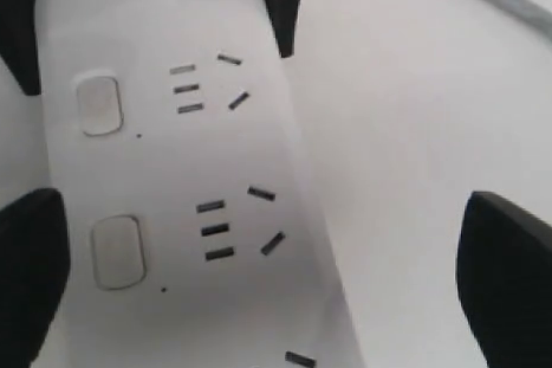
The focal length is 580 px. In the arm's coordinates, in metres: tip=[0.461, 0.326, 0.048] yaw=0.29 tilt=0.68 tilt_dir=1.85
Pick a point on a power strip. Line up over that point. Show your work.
Power strip: at (205, 299)
Where the gripper would land: (257, 269)
Gap right in the image ≈ -0.014 m
Gap up in the image ≈ -0.007 m
Image right, in the arm's axes = (cos(yaw), sin(yaw)) = (cos(0.29), sin(0.29)) = (0.958, 0.286)
Image up, in the arm's axes = (-sin(yaw), cos(yaw)) = (-0.286, 0.958)
Move = gap right · image right + gap up · image up = -0.014 · (0.958, 0.286) + (-0.007) · (-0.286, 0.958) = (-0.011, -0.011) m
New position = tip + move = (0.461, 0.326) + (-0.011, -0.011) = (0.450, 0.315) m
Distance to move = √((-0.011)² + (-0.011)²) = 0.016 m
Lined up before moving (within 0.02 m)? 0.016 < 0.02, so yes
